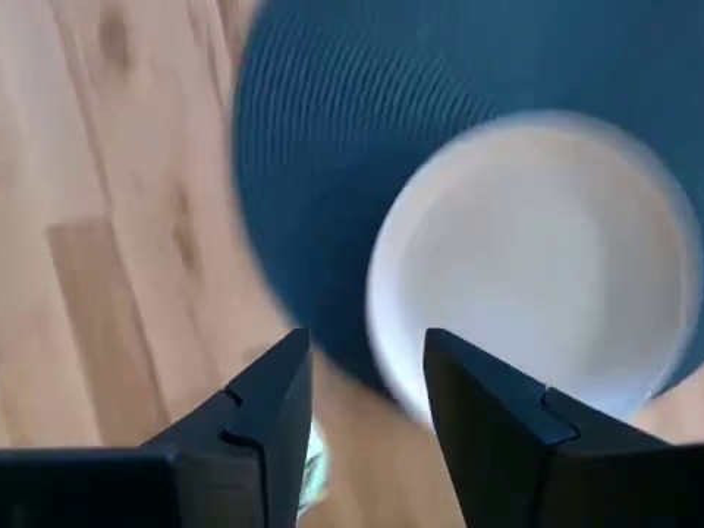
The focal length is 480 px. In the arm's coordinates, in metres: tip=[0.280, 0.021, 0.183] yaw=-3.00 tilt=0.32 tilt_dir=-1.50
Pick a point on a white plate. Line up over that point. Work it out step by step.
White plate: pixel (536, 257)
Where the gripper would land: (342, 284)
Offset right in the image: about 0.122 m
Offset up in the image: about 0.017 m
Image right, in the arm's axes = (cos(yaw), sin(yaw)) = (cos(-3.00), sin(-3.00)) = (-0.990, -0.141)
Image up, in the arm's axes = (-sin(yaw), cos(yaw)) = (0.141, -0.990)
Move = offset right * image right + offset up * image up = 0.122 * (-0.990, -0.141) + 0.017 * (0.141, -0.990) = (-0.118, -0.034) m
New position = tip + move = (0.280, 0.021) + (-0.118, -0.034) = (0.162, -0.013) m
Length of the move = sqrt((-0.118)^2 + (-0.034)^2) = 0.123 m
Lined up before moving (within 0.02 m)? 0.123 >= 0.02, so no
